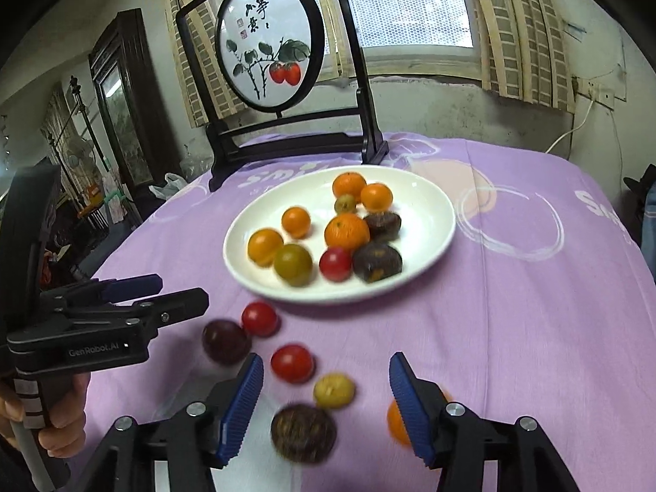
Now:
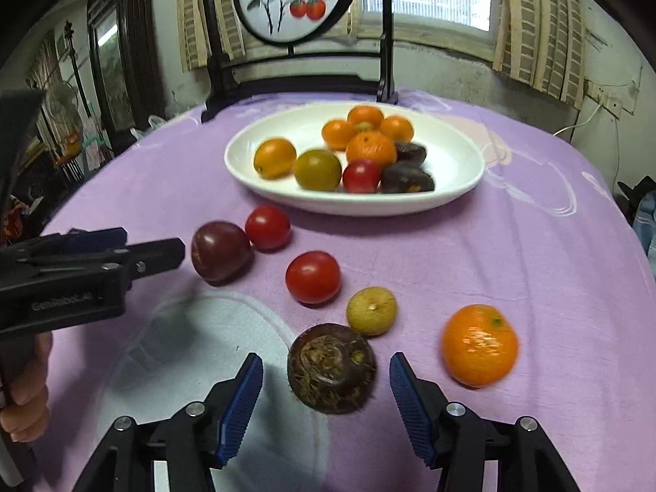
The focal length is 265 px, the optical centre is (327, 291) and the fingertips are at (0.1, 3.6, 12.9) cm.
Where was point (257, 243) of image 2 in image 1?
[252, 332]
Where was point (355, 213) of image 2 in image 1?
[329, 302]
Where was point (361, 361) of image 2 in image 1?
[318, 432]
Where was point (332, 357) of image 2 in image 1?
[297, 429]
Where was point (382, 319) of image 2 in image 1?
[338, 399]
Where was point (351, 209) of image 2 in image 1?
[324, 300]
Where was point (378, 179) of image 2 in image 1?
[350, 264]
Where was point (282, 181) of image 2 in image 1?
[272, 269]
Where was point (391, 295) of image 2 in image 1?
[347, 379]
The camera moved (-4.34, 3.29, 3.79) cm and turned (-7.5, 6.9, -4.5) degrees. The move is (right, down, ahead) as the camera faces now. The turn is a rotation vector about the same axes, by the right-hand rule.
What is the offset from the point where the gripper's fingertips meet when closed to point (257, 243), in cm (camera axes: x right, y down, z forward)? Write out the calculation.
Match in image 1: (252, 332)
Lens distortion: too large to triangulate
Depth ~ 16.5 cm
Right of the camera ~ -4.5 cm
Down from the camera ~ -3.1 cm
Offset = (right, down, depth) - fingertips = (-4.5, -3.1, 16.5) - (0.1, 3.6, 12.9) = (-4.6, -6.7, 3.6) cm
Between the fingers? no
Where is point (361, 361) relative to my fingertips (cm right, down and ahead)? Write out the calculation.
Match in image 1: (318, 432)
Lens distortion: noticeable, but triangulation still works here
Without the rotation = (318, 432) rotated by (7.5, -6.9, 4.5) degrees = (278, 389)
Parallax in x = 278 - 361 = -83 px
Pixels from centre = 278 - 327 = -49 px
Depth = (focal length * move right - pixels from centre * move ahead) / parallax = (265 * (-4.34) - (-49) * 3.79) / (-83) = (-1150.1 - (-185.71)) / (-83) = -964.39 / (-83) = 11.6 cm
Right of the camera ~ 1.6 cm
Down from the camera ~ 3.2 cm
Offset = (right, down, depth) - fingertips = (1.6, 3.2, 11.6) - (0.1, 3.6, 12.9) = (1.5, -0.4, -1.3) cm
Between the fingers? yes
